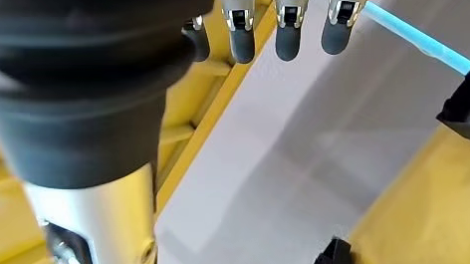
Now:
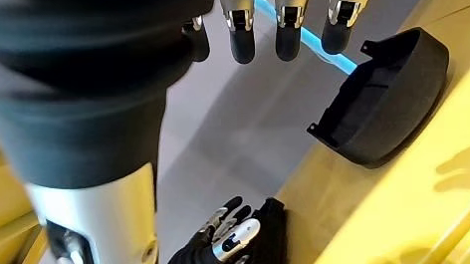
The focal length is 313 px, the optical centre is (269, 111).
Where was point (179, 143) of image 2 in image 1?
[263, 144]
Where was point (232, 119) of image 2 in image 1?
[318, 119]
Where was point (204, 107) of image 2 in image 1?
[289, 106]
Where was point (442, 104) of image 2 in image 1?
out of view
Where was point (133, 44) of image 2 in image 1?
on the gripper
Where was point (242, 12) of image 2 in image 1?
on the gripper
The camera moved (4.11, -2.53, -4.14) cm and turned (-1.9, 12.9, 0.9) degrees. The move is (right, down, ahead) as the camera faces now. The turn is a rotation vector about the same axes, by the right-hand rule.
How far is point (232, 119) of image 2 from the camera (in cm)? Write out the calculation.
Match in image 1: (318, 119)
Lens distortion: small
With the camera's turn undone = (318, 119) rotated by (1.9, -12.9, -0.9) degrees = (247, 108)
Shift in x = 247 - 232 = 15 px
Pixels from centre = 247 - 269 = -22 px
Depth = (focal length · move right - pixels from centre · move ahead) / shift = (313 · 4.11 - (-22) · (-4.14)) / 15 = (1286.43 - 91.08) / 15 = 1195.35 / 15 = 79.7 cm
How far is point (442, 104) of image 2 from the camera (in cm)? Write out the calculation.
Match in image 1: out of view, so can't triangulate
Depth by eye ≈ 22.8 cm
